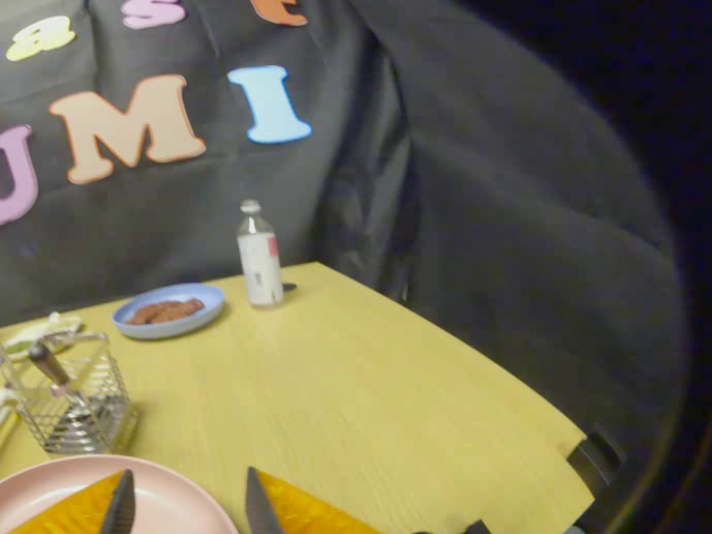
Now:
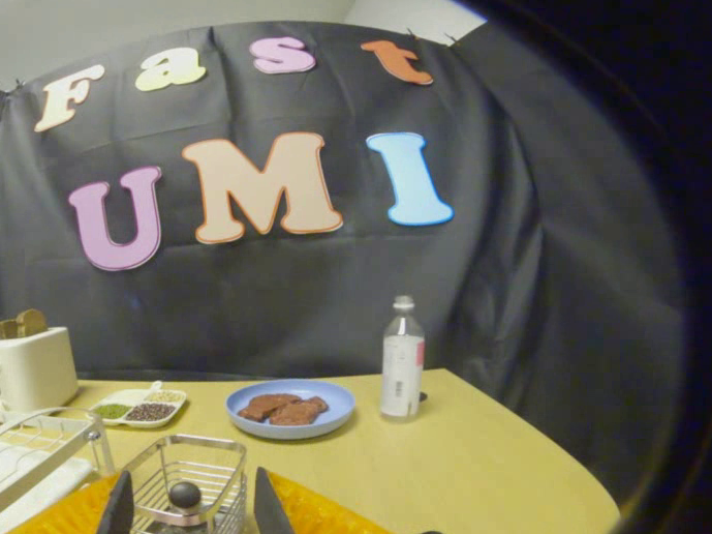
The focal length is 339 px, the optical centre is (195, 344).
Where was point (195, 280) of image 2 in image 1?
[75, 218]
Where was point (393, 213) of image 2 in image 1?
[252, 134]
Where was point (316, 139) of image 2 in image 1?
[178, 79]
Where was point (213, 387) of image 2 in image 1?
[104, 308]
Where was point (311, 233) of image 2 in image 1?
[176, 160]
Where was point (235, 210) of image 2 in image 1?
[102, 150]
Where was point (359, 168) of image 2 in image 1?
[220, 99]
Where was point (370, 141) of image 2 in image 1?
[231, 76]
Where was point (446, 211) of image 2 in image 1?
[305, 128]
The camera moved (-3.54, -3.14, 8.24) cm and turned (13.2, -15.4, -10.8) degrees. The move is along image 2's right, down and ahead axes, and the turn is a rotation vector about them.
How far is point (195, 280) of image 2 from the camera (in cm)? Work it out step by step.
Match in image 1: (75, 218)
Lens distortion: too large to triangulate
Depth by eye ≈ 83.3 cm
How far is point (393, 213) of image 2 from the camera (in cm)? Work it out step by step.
Match in image 1: (252, 134)
Lens distortion: too large to triangulate
Depth by eye ≈ 64.7 cm
